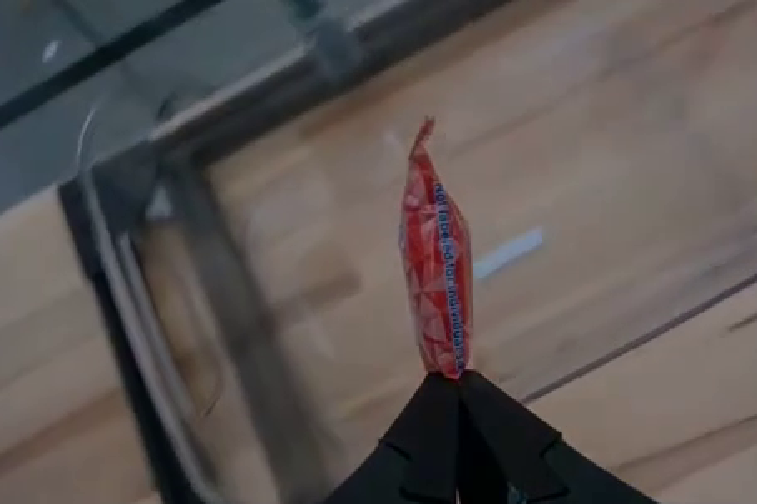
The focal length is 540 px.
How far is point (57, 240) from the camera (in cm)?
31.6
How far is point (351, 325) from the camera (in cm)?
27.2
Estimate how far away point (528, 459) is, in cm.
6.9
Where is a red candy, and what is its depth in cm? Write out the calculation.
Location: (433, 252)
Endpoints: (401, 251), (470, 247)
Span in pixels = sqrt((470 - 401)^2 + (251 - 247)^2) = 69 px
True span ≈ 1.4 cm
Depth = focal length * true span / span in pixels = 540 * 1.4 / 69 = 11.0 cm
